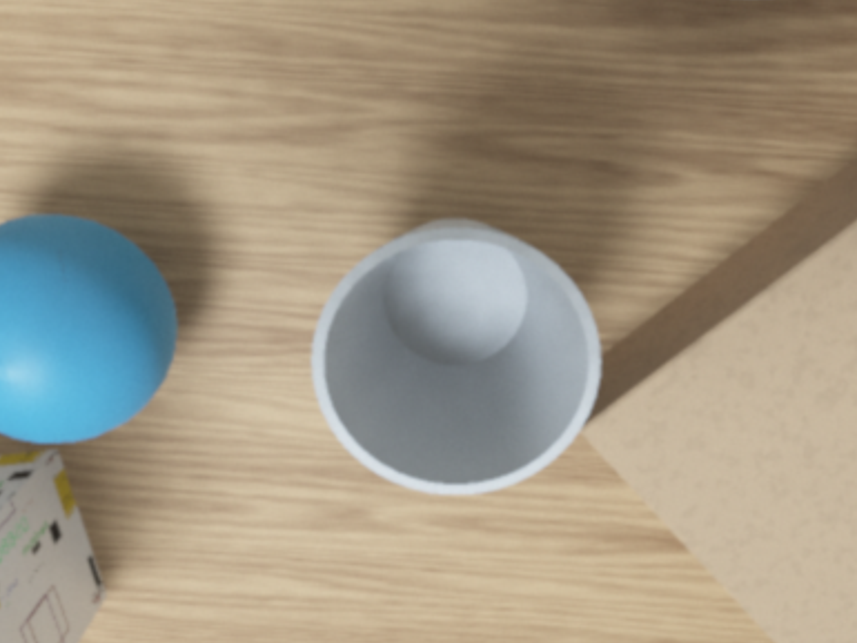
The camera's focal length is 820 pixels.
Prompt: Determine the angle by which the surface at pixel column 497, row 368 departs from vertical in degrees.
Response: 11 deg

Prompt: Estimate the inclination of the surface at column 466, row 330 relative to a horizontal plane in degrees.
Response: 0 deg

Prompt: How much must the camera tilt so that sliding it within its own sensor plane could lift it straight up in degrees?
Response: 71 deg

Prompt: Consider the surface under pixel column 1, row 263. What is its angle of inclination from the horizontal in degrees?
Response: 51 deg

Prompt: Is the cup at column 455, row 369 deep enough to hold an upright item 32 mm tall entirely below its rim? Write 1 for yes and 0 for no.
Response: 1

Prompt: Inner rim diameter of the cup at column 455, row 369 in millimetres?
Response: 58 mm

